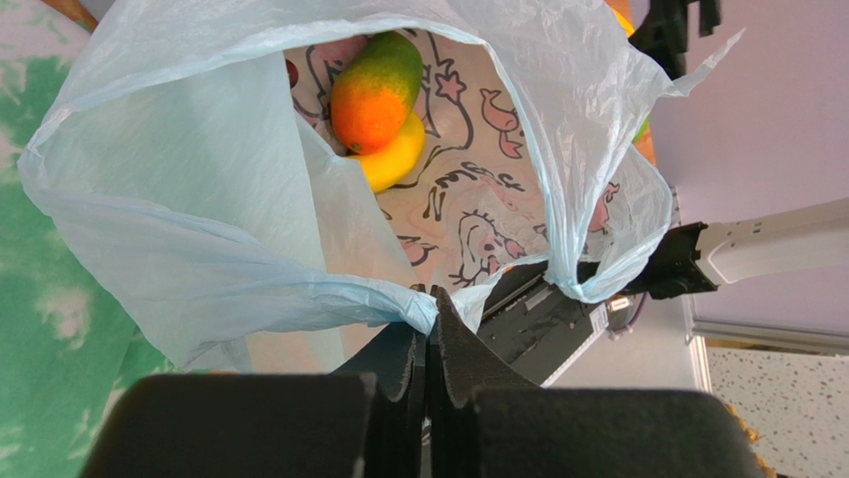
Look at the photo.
Can you tell how far the orange-green fruit at <376, 87> is from the camera, in cm? Roughly is fine.

33 centimeters

Does the width of the orange-green fruit at <376, 87> exceed 3.1 centimeters?

yes

